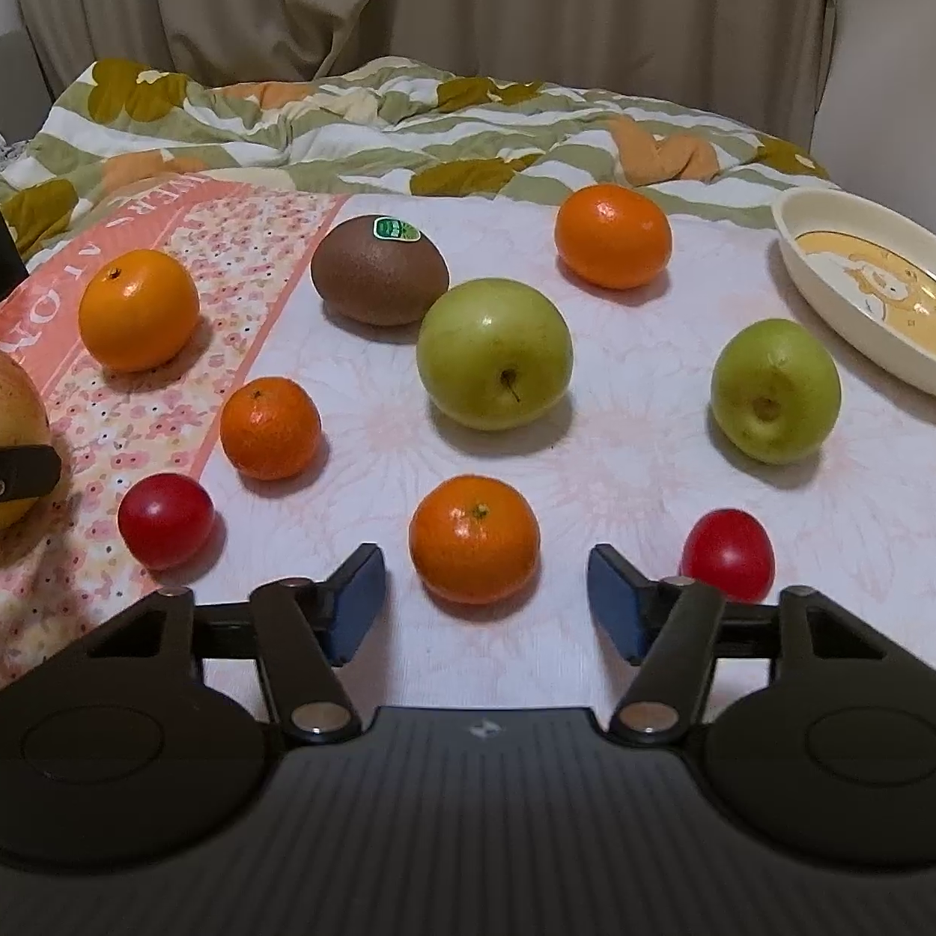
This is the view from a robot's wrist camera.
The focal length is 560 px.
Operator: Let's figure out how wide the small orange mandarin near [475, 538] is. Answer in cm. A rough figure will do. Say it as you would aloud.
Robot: four centimetres
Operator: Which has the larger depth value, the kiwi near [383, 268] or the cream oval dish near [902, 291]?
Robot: the cream oval dish
